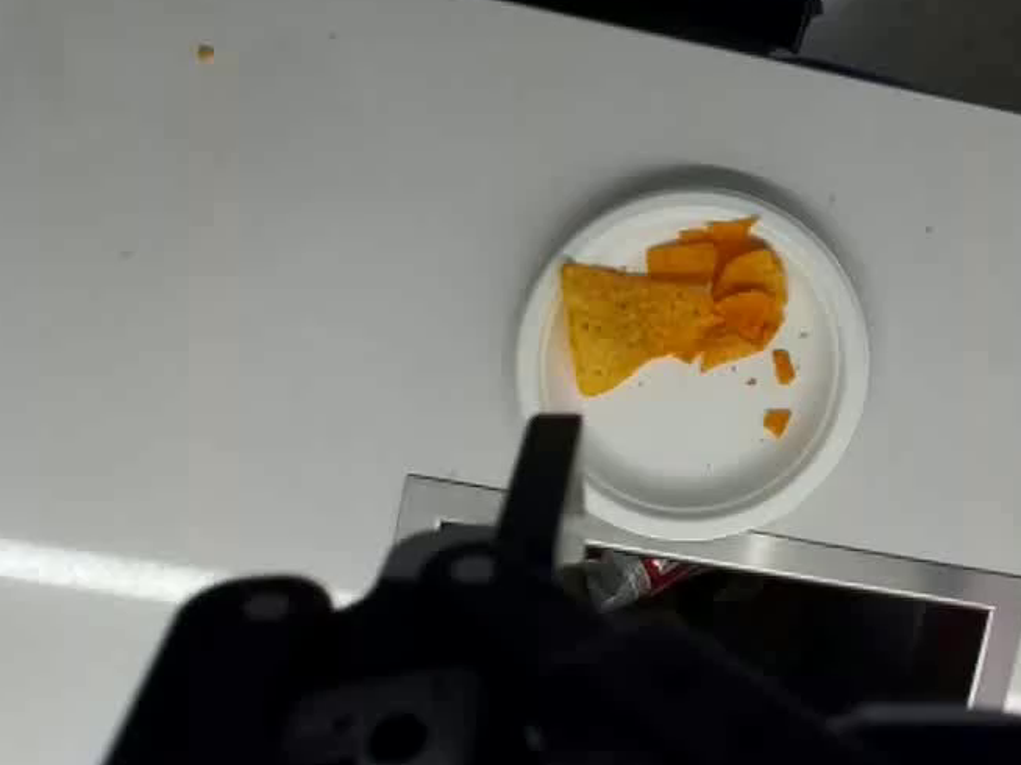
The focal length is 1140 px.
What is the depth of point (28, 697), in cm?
49.1
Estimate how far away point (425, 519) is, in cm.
49.7
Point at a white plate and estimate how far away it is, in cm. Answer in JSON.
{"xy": [687, 473], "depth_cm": 50.7}
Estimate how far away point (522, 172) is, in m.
0.481
